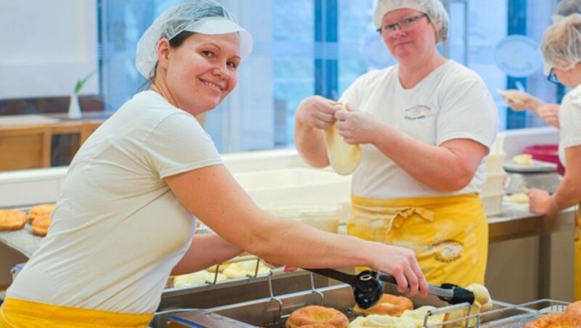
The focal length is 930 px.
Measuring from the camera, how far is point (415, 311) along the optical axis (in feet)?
7.51

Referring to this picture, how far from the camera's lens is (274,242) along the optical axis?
188 cm

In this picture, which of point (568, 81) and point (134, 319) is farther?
point (568, 81)

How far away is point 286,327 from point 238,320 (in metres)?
0.13

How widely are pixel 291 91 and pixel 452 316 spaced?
12.6 ft

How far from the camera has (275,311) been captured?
2.32 metres

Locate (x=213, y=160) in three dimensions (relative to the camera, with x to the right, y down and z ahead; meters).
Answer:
(-0.15, -0.01, 1.87)

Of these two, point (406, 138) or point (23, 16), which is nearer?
point (406, 138)

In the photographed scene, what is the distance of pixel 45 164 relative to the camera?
172 inches

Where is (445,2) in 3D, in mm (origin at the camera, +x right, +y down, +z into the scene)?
(833, -868, 5016)

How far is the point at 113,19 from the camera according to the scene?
5070 millimetres

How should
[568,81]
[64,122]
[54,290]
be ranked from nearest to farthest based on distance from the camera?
[54,290]
[568,81]
[64,122]

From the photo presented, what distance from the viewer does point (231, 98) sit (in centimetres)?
547

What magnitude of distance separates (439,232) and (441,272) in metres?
0.13

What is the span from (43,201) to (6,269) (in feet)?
1.39

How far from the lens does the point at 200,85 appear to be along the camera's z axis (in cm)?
198

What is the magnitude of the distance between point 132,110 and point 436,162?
48.9 inches

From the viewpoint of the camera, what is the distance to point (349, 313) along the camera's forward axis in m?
2.38

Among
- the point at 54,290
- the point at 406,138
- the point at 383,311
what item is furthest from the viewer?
the point at 406,138

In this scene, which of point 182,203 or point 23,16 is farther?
point 23,16

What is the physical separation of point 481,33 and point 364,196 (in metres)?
3.44

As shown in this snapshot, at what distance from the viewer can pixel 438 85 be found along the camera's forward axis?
3037mm

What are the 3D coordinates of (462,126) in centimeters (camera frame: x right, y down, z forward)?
(54, -12, 292)
